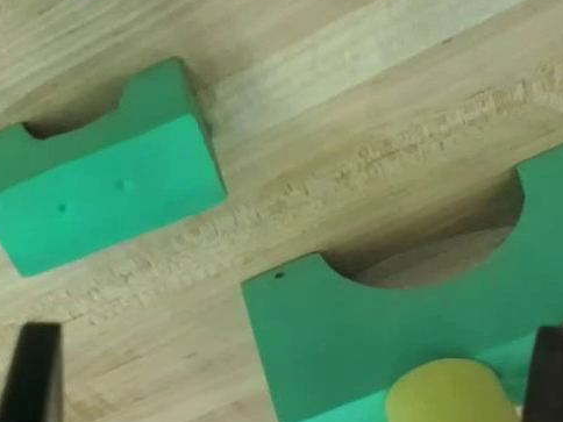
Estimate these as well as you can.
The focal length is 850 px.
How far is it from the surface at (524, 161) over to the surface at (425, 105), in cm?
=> 5.3 cm
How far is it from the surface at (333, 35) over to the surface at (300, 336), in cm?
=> 10.9 cm
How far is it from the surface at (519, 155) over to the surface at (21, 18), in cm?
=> 19.2 cm
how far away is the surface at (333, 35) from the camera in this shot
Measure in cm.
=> 29.4 cm
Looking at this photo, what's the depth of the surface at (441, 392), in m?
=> 0.279 m
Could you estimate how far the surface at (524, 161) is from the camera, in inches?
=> 13.7 in
